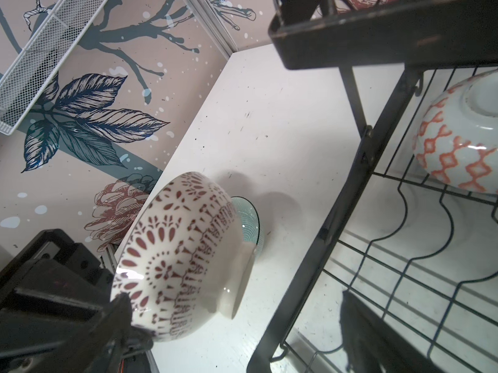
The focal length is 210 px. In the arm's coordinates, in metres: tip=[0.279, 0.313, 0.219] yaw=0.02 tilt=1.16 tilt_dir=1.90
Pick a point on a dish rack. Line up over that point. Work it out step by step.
Dish rack: at (462, 231)
Going straight down, the gripper lands at: (343, 326)
Gap right in the image: about 0.130 m
Gap up in the image: about 0.070 m
Image right, in the arm's axes = (cos(yaw), sin(yaw)) = (cos(0.02), sin(0.02)) = (1.000, 0.020)
Image up, in the arm's axes = (-sin(yaw), cos(yaw)) = (-0.020, 1.000)
Move = gap right * image right + gap up * image up = 0.130 * (1.000, 0.020) + 0.070 * (-0.020, 1.000) = (0.129, 0.073) m
Goal = tip + move = (0.279, 0.313) + (0.129, 0.073) = (0.408, 0.386) m
Distance to move = sqrt(0.129^2 + 0.073^2) = 0.148 m
Lined up before moving (within 0.02 m)? 0.148 >= 0.02, so no
